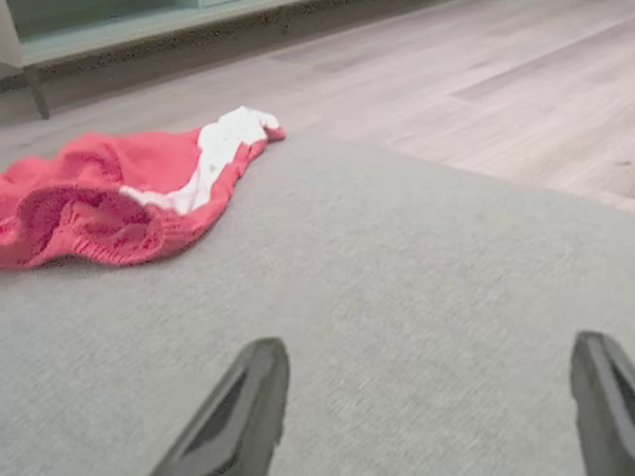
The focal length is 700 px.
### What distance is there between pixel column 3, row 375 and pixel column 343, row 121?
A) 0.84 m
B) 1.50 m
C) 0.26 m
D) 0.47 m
B)

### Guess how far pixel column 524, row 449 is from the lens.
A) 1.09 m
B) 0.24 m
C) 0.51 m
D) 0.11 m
B)

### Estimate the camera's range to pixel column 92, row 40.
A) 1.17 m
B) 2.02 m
B)

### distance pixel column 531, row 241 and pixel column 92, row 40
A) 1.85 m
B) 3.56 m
A)

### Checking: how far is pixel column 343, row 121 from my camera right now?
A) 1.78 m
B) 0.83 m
A)

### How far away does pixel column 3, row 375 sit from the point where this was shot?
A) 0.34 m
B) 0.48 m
A)

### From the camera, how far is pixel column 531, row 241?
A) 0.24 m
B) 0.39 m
B)

